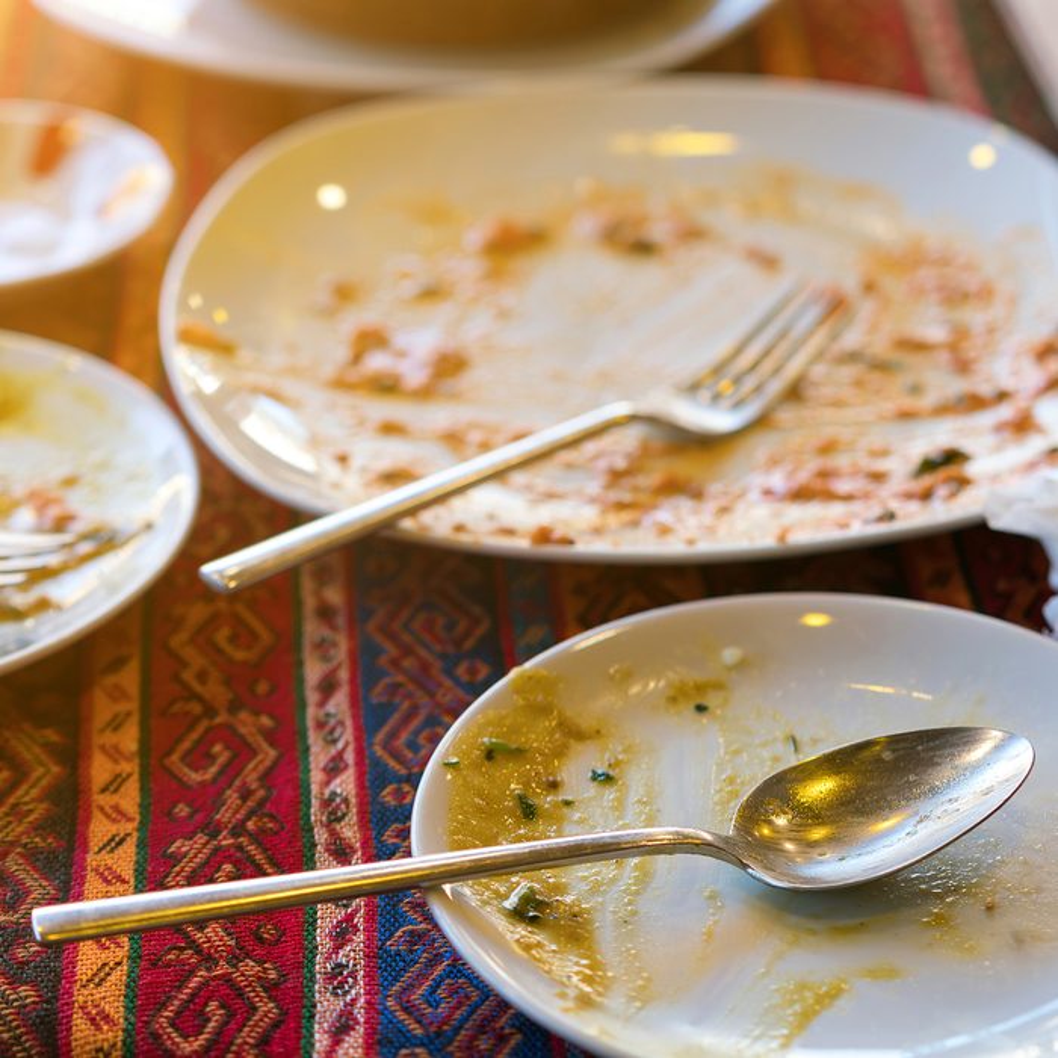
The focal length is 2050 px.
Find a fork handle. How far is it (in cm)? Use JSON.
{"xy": [401, 501], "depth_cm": 46.6}
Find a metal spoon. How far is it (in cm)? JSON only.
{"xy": [767, 833], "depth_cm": 39.7}
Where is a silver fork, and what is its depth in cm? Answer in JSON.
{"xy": [674, 407], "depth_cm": 53.4}
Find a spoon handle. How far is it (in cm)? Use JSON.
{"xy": [354, 881], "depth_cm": 36.9}
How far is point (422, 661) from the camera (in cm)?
47.3
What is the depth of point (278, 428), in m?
0.515
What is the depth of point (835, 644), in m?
0.441
